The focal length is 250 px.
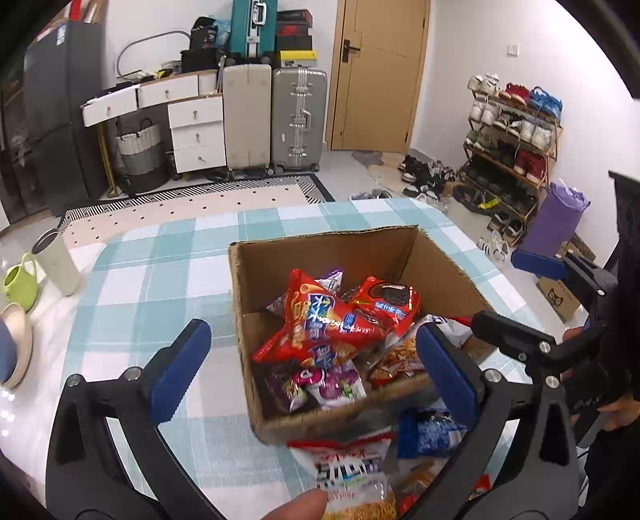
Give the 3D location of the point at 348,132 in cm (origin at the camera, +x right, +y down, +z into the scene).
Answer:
(43.1, -147.2, 283.0)

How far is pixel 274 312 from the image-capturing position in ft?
1.03

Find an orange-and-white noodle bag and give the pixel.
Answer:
[400,356]

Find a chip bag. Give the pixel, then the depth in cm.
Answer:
(316, 324), 19.3 cm

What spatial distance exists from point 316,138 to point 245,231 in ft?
5.44

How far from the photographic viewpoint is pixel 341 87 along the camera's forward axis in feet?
7.98

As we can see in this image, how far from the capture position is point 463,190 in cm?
140.2

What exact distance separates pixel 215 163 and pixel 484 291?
199.5 cm

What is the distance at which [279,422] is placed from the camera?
0.12m

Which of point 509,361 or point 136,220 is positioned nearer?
point 509,361

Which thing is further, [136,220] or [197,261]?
[136,220]

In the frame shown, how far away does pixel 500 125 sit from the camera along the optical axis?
1.36 meters

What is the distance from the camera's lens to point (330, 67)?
87.94 inches

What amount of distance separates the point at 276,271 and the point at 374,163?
8.417 feet

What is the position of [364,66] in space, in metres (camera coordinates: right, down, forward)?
(0.598, -2.183, 2.284)

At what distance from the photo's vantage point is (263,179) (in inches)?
74.67

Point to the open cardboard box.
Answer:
(320, 248)

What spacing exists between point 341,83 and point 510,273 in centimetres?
260.3

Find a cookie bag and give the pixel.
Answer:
[386, 300]

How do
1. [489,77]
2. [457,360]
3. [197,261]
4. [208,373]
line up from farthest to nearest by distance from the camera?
[489,77], [197,261], [208,373], [457,360]

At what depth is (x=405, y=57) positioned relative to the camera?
7.390 feet
